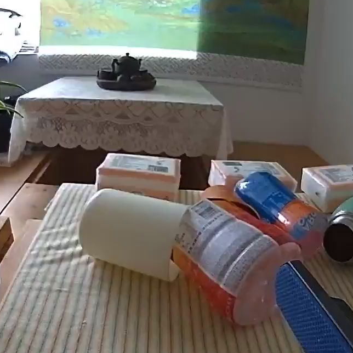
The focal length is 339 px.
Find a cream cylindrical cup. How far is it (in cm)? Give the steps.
Location: (130, 233)
Edges: (124, 268), (139, 195)
Span in pixels = √((139 − 124)² + (268 − 195)²) = 75 px
Real span ≈ 7.0 cm
Distance = focal length × real span / span in pixels = 339 × 7.0 / 75 = 31.6 cm
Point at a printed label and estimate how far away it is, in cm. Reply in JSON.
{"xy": [226, 257], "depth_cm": 23.9}
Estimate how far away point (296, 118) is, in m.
1.792
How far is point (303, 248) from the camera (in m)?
0.320
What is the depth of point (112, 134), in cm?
113.4
